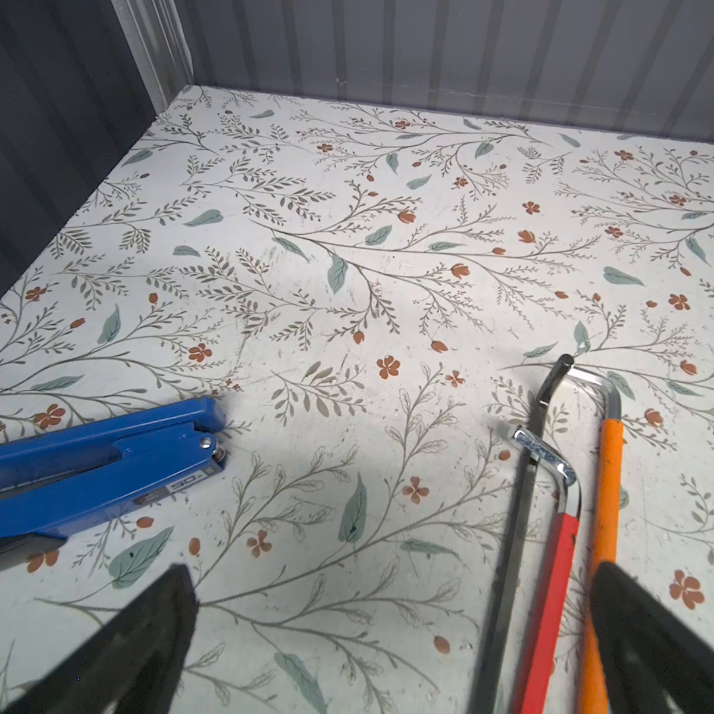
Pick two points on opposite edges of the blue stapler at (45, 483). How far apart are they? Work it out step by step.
Real size ≈ 5.2 cm
Edge pixels: (33, 437), (62, 543)
Size in pixels = √((62 − 33)² + (543 − 437)²) = 110 px
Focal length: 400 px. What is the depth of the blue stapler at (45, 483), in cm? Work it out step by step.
Depth = focal length × real size / size in pixels = 400 × 5.2 / 110 = 18.9 cm
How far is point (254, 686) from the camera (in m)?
0.18
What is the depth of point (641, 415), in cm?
26.0
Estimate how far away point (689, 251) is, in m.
0.35
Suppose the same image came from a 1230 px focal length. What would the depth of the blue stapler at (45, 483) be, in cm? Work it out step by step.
Depth = focal length × real size / size in pixels = 1230 × 5.2 / 110 = 58.1 cm
